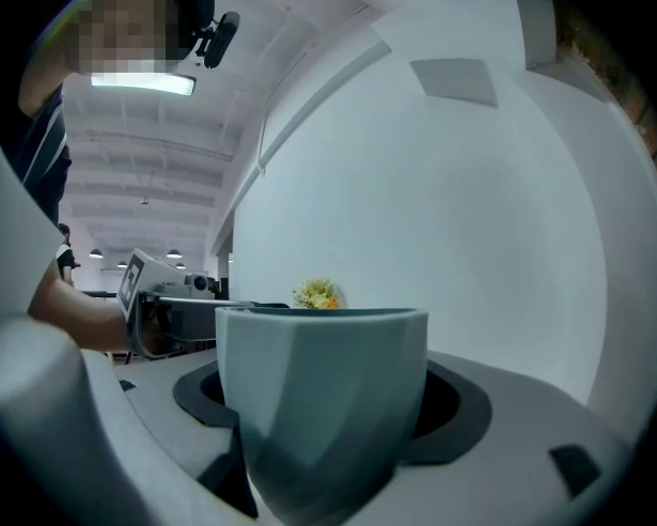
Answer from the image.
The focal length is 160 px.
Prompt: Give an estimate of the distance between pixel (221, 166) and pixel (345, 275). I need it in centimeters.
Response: 385.2

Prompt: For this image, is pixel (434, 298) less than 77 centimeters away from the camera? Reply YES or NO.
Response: YES

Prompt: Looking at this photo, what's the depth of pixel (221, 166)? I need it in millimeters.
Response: 2767

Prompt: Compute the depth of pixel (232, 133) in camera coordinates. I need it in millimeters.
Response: 1951

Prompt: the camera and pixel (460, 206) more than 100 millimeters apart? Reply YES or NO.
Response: YES

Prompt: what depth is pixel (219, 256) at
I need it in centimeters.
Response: 459.6

